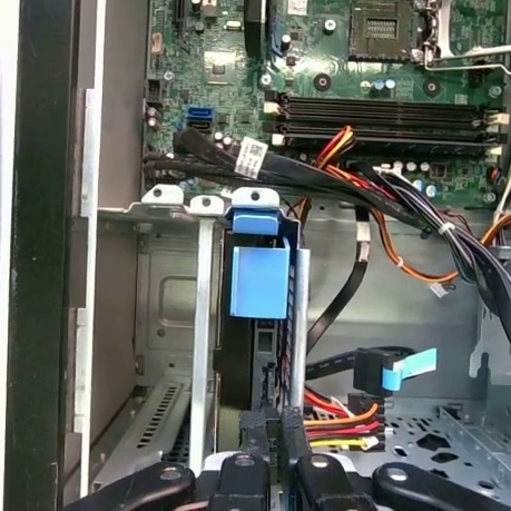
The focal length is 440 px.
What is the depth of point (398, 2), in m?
0.297
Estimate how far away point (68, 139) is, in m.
0.147
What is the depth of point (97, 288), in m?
0.227
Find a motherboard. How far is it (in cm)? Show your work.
Location: (279, 60)
Edge pixels: (146, 92), (503, 92)
Size in the image = 503 - 146 = 357 px
Physical size ≈ 24.3 cm
Distance = focal length · physical size / size in the image = 440 · 24.3 / 357 = 29.9 cm
